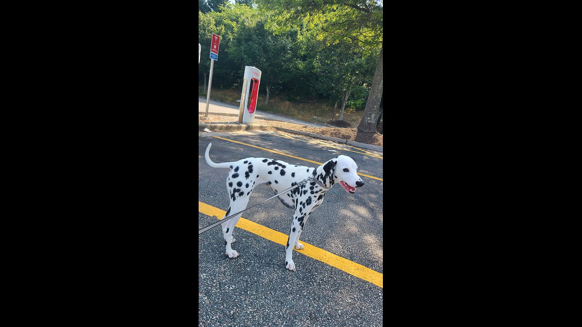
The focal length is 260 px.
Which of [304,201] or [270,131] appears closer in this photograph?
[304,201]

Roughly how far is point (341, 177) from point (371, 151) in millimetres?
6579

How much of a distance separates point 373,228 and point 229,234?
5.69ft

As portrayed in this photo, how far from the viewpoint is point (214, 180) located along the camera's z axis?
3.96 m

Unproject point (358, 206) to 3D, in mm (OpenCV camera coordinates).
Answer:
(966, 621, 3709)

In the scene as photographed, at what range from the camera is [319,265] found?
237 centimetres

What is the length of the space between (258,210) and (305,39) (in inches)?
728

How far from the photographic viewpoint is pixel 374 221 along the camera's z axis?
330 centimetres

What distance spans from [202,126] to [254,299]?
21.4ft

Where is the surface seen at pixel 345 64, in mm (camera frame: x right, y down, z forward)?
(3649, -6641, 17406)

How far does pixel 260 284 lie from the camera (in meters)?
2.06

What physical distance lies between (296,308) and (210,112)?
431 inches

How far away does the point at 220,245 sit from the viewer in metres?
2.50

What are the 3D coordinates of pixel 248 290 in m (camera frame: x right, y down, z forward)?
(-0.33, 0.97, 1.98)

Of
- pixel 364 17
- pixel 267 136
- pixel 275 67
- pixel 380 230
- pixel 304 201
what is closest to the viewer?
pixel 304 201

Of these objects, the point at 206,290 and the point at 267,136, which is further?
the point at 267,136

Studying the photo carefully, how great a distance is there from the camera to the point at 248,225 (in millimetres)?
2887

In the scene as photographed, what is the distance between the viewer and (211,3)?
31.0m

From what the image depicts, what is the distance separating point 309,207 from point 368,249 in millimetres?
904

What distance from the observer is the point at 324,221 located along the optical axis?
3.17 metres

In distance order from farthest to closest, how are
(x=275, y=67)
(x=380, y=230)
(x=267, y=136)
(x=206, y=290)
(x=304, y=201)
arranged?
(x=275, y=67)
(x=267, y=136)
(x=380, y=230)
(x=304, y=201)
(x=206, y=290)

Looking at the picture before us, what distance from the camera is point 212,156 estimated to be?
5.15m

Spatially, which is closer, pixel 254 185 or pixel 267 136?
pixel 254 185
